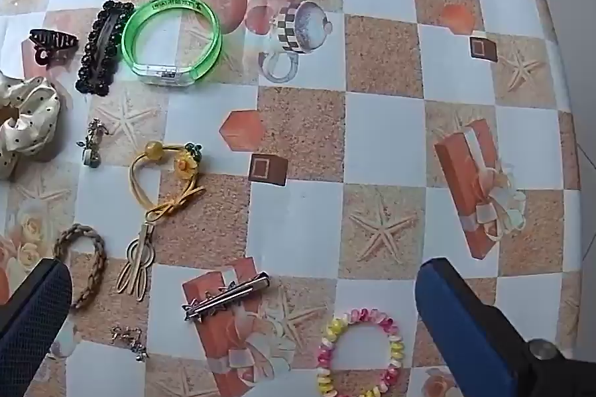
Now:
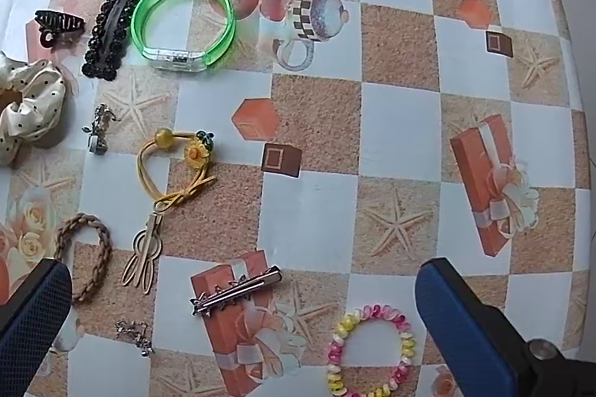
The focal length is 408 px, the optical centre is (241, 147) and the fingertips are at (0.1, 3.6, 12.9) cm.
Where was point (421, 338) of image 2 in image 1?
[410, 341]
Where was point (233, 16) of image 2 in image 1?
[220, 31]
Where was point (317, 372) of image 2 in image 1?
[307, 375]
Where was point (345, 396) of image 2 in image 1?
out of view
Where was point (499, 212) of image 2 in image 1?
[486, 215]
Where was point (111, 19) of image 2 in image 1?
[103, 36]
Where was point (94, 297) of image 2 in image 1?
[90, 305]
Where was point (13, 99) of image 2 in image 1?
[10, 115]
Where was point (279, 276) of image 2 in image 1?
[267, 282]
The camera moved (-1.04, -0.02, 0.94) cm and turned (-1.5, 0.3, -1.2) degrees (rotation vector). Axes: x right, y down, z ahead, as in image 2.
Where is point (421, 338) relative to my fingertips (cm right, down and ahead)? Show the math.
Same point in image 1: (410, 341)
Lens distortion: too large to triangulate
Depth ≈ 24.6 cm
Right of the camera ≈ 12.7 cm
Down from the camera ≈ 13.5 cm
Offset = (right, down, depth) - fingertips = (12.7, 13.5, 24.6) - (0.1, 3.6, 12.9) = (12.6, 9.9, 11.7) cm
Is that point where the fingertips would close? no
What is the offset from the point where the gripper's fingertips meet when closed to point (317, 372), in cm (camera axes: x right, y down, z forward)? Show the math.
Same point in image 1: (307, 375)
Lens distortion: too large to triangulate
Depth ≈ 24.6 cm
Right of the camera ≈ 5.2 cm
Down from the camera ≈ 15.4 cm
Offset = (right, down, depth) - fingertips = (5.2, 15.4, 24.6) - (0.1, 3.6, 12.9) = (5.1, 11.8, 11.7) cm
Is that point where the fingertips would close? no
